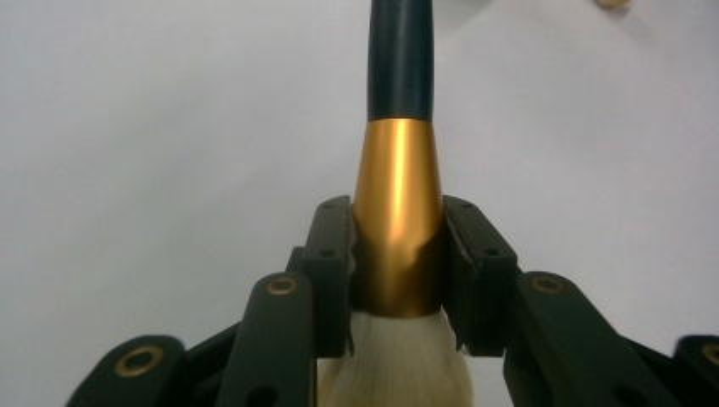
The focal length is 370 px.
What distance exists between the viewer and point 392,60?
0.076 m

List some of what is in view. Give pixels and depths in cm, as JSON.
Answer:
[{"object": "big brush", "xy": [399, 211], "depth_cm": 7.3}]

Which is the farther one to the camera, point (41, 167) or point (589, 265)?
point (589, 265)

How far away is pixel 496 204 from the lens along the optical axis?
0.197 m

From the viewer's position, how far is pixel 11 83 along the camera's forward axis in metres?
0.178

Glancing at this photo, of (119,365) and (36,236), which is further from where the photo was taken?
(36,236)

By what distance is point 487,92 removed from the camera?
0.230 meters

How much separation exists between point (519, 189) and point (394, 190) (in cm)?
15.4

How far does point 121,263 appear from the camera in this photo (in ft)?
0.504

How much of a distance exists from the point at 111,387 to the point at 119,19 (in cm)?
22.4

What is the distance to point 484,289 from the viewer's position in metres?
0.065

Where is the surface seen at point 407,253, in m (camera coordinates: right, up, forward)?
(0.010, -0.010, 0.074)

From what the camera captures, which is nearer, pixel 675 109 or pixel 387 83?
pixel 387 83

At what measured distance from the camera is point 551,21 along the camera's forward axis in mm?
270

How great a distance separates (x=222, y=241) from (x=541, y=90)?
0.215 metres

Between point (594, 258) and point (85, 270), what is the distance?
241mm

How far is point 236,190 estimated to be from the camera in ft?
0.576

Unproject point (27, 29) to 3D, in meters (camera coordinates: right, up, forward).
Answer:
(-0.174, 0.091, 0.191)
